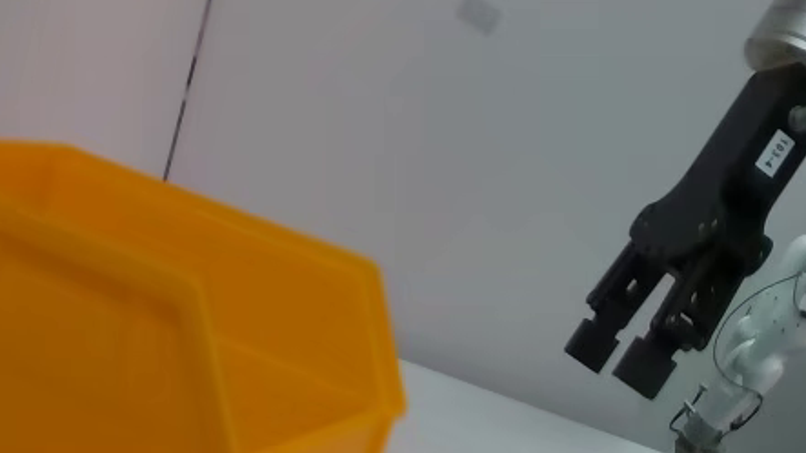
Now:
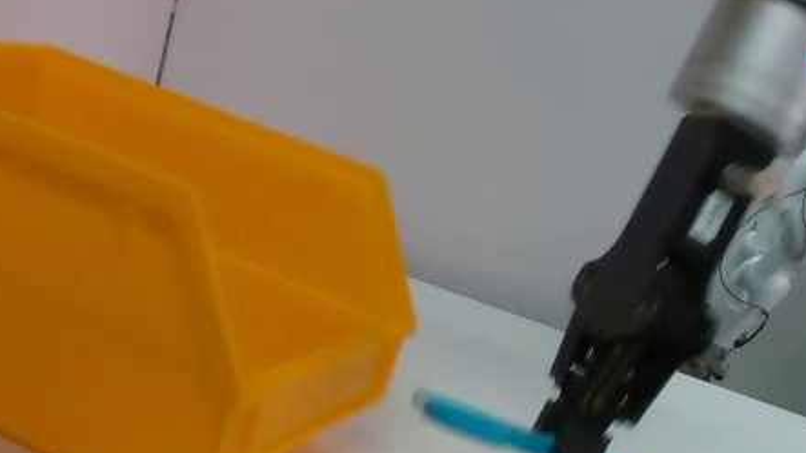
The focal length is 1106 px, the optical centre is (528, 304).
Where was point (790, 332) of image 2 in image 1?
[786, 416]
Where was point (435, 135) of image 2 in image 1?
[430, 225]
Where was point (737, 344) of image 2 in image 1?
[733, 427]
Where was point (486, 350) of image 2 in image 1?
[477, 432]
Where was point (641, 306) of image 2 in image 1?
moved
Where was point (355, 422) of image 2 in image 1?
out of view
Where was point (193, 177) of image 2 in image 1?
[197, 267]
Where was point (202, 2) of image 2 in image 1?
[210, 100]
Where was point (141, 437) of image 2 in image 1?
out of view
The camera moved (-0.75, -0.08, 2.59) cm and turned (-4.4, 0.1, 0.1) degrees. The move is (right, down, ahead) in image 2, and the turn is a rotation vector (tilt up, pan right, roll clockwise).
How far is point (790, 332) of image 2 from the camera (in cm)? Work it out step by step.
In image 1: (786, 416)
Lens distortion: small
With the camera's turn undone = (786, 416) rotated by (4.4, -0.1, -0.1) degrees = (783, 330)
Parallax in x = 783 - 790 = -7 px, too small to triangulate
Depth: about 222.4 cm
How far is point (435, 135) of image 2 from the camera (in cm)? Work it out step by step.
In image 1: (430, 225)
Lens distortion: small
With the camera's turn undone = (430, 225) rotated by (4.4, -0.1, -0.1) degrees = (427, 139)
Parallax in x = 427 - 435 = -8 px, too small to triangulate
Depth: about 80.1 cm
